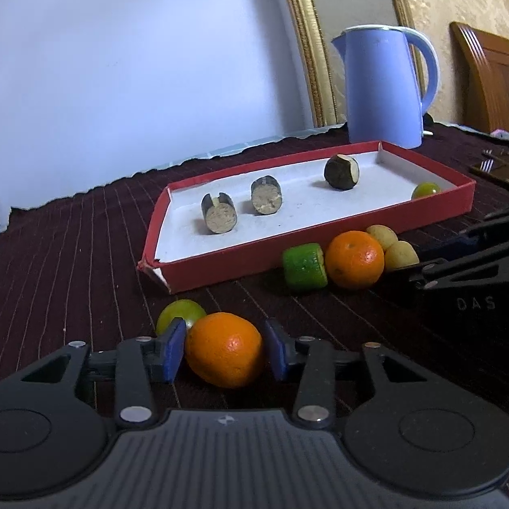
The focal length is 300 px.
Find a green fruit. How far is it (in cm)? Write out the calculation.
Position in the image: (184, 309)
Endpoints: (158, 319), (205, 311)
Size in the image = √((205 − 158)² + (319 − 311)²) = 48 px
True size ≈ 2.9 cm
Distance from the camera = focal length × true size ÷ size in the image = 300 × 2.9 ÷ 48 = 18.1 cm
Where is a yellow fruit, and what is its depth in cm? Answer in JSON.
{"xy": [400, 256], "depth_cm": 18.2}
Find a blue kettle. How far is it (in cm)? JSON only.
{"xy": [386, 106], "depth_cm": 42.2}
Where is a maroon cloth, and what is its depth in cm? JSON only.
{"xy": [58, 277], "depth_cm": 30.5}
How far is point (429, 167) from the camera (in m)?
0.288
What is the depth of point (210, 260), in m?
0.216
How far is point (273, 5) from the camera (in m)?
0.679
